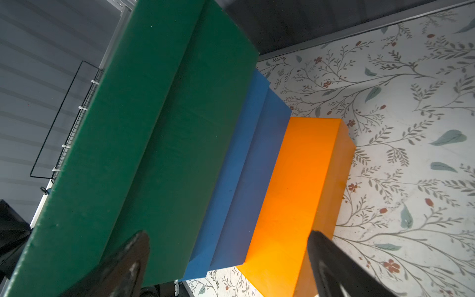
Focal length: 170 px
[request] The orange box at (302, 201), left or right of the fingertips, and how much? Roughly is fine. Say it as you would aloud.
[reply] ten centimetres to the right
[request] Moving forward 8.7 centimetres along where it's aimed, does the hand stay short of the orange box? (yes/no)
[reply] yes
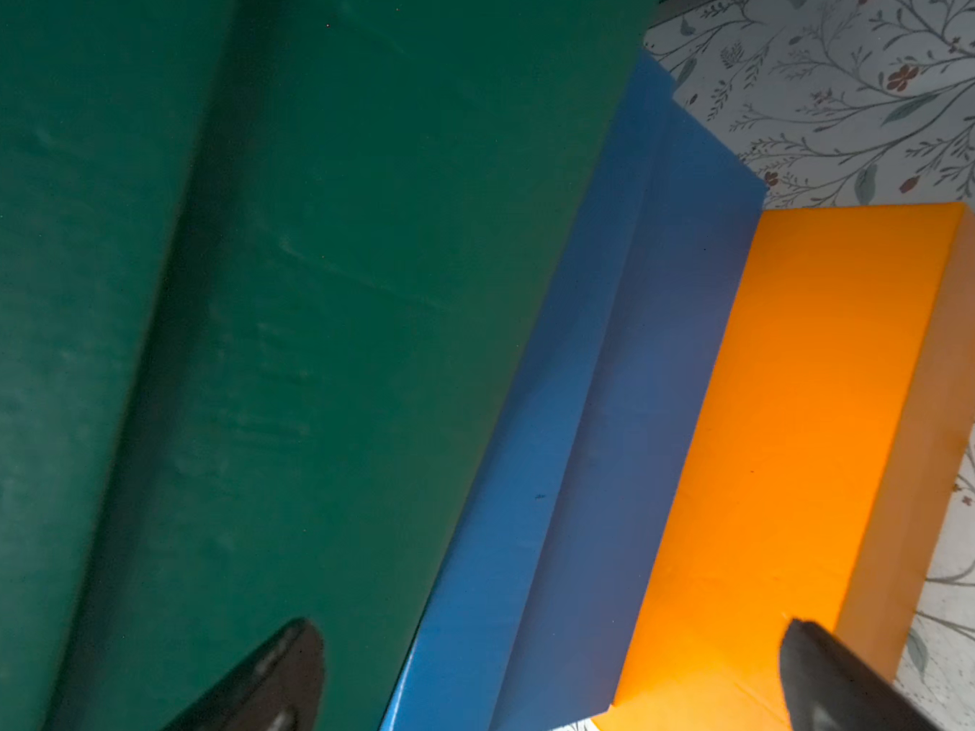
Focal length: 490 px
[request] The orange box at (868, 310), left or right of the fingertips, and how much? Roughly is fine. Say it as you would aloud.
[reply] twelve centimetres to the right
[request] Moving forward 7 centimetres along where it's aimed, does the hand stay short of the orange box? (yes/no)
[reply] yes
